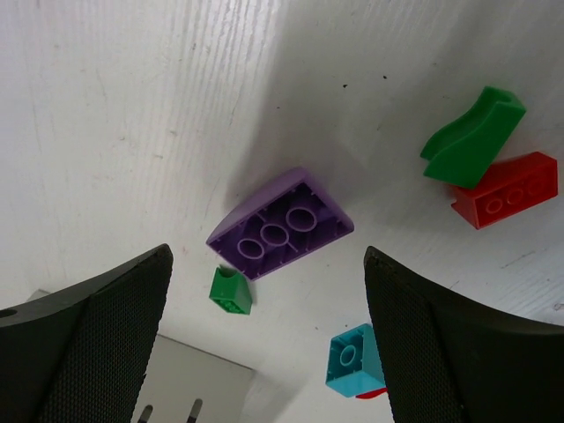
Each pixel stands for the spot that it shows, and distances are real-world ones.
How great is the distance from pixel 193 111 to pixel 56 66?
0.06 meters

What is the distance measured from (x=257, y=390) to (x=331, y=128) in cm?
25.7

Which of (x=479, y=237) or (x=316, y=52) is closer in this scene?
(x=316, y=52)

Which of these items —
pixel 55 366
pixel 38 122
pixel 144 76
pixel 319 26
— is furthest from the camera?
pixel 38 122

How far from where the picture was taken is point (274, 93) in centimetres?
13.6

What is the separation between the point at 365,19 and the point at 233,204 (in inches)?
3.95

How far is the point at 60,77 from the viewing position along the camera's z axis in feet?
0.50

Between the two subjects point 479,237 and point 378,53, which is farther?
point 479,237

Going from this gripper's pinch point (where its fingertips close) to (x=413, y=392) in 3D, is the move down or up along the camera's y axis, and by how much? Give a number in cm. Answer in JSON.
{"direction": "down", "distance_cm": 3.2}

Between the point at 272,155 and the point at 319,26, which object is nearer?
the point at 319,26

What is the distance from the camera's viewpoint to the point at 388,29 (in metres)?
0.11

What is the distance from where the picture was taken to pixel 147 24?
130mm

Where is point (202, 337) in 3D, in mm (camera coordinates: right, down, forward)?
(-62, 94, 268)

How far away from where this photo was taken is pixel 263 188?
165 millimetres

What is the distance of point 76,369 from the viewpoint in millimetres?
81

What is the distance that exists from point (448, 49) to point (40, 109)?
0.595ft

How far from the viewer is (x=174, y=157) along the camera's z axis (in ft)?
0.55

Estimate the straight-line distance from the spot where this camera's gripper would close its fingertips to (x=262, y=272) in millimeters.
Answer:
23

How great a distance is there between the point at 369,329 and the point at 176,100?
16.8 cm

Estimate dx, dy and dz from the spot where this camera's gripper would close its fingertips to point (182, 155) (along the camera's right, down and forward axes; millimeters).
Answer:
(-41, -46, 15)

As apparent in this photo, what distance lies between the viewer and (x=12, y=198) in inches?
8.44

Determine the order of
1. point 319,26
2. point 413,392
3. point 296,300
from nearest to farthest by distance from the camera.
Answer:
point 413,392 → point 319,26 → point 296,300

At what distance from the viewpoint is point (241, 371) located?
0.917 ft

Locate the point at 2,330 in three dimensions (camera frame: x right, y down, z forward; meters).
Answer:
(-0.050, 0.020, 0.061)

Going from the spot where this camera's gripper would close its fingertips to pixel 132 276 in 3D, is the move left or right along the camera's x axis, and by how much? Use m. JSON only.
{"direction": "left", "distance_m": 0.042}

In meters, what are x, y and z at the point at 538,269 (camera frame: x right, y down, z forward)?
(0.120, 0.025, 0.160)

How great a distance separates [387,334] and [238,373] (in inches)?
7.68
